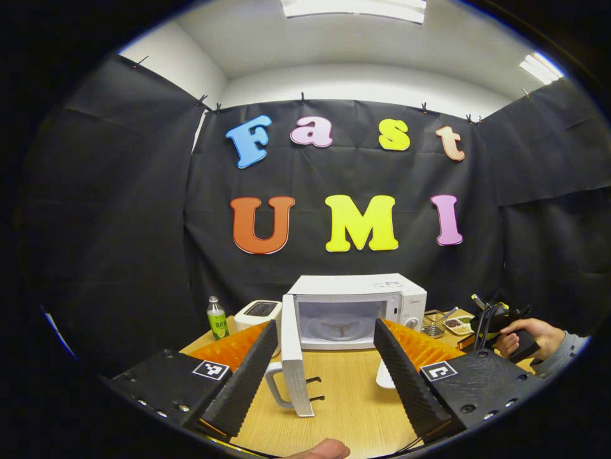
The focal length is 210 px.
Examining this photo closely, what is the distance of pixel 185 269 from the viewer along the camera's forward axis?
908 mm

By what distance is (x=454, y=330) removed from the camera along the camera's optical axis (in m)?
0.52

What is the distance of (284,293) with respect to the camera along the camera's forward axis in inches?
36.63

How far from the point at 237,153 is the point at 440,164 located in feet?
3.73

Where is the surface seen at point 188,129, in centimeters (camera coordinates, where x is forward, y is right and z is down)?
(89.8, -69.8, -64.3)

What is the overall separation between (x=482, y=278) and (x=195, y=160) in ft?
6.02

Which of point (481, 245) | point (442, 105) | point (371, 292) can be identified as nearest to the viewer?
point (371, 292)

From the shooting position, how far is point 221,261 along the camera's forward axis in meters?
0.96

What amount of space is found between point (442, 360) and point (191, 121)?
138.1 centimetres

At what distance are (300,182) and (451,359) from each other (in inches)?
38.71

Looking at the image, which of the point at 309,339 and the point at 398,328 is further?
the point at 309,339

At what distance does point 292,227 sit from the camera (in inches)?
37.88

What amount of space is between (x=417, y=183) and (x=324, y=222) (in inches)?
21.51

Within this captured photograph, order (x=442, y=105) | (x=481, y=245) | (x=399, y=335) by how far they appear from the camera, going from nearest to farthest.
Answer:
(x=399, y=335), (x=481, y=245), (x=442, y=105)

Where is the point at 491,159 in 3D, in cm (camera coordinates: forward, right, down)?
(83.0, 119.2, -54.7)

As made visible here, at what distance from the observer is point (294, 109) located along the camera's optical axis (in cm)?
101.8

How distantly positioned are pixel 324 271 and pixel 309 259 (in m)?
0.10

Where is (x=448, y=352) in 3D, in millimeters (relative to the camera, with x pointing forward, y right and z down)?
(71, 75, 78)

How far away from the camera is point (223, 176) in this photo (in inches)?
39.60

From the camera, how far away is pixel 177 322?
2.540 ft

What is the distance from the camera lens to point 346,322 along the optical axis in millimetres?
632

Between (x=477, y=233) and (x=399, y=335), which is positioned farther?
(x=477, y=233)

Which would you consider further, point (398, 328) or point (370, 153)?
point (370, 153)
